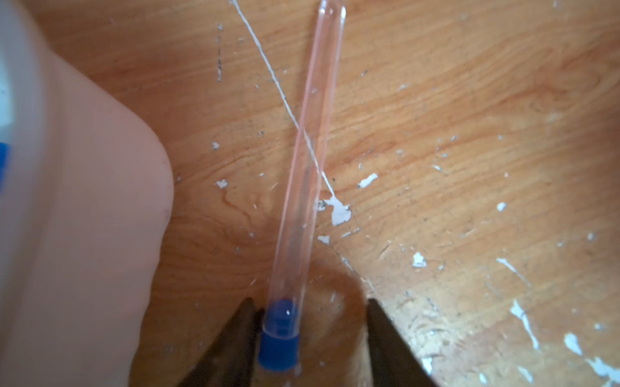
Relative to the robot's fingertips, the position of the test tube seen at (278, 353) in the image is lower.
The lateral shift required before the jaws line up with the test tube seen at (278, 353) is 1.4 centimetres to the left.
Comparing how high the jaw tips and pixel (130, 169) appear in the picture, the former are lower.
